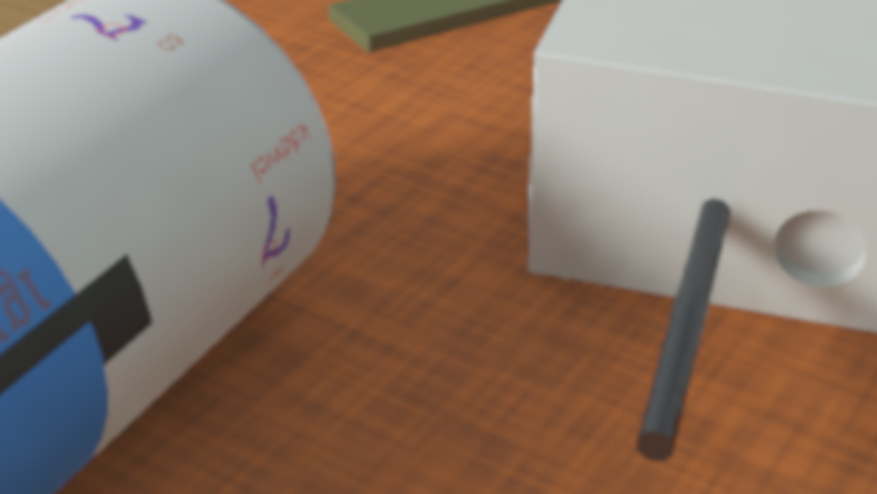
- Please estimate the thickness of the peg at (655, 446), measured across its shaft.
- 0.6 cm
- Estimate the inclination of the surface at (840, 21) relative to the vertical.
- 90°
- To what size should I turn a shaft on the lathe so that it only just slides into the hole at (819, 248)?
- 1.8 cm
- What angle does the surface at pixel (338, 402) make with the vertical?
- 90°
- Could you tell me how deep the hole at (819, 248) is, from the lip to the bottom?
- 0.4 cm
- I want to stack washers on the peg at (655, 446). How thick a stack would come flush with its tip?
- 7.0 cm
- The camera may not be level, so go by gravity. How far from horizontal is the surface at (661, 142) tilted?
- 90°
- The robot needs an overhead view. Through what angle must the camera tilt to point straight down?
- 55°
